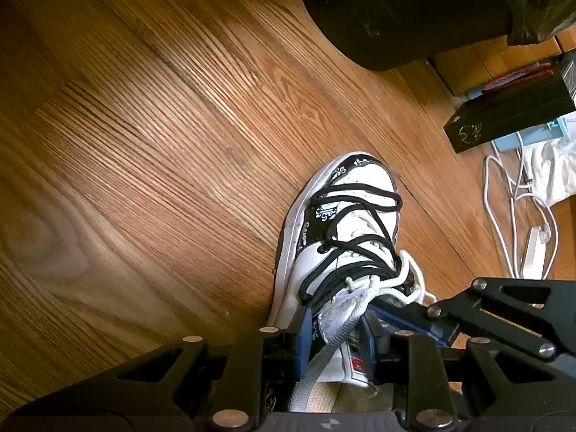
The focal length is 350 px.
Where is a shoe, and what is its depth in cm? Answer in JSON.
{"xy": [337, 261], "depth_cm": 22.7}
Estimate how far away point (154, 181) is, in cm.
21.7
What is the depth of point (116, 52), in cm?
20.4
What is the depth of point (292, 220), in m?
0.275
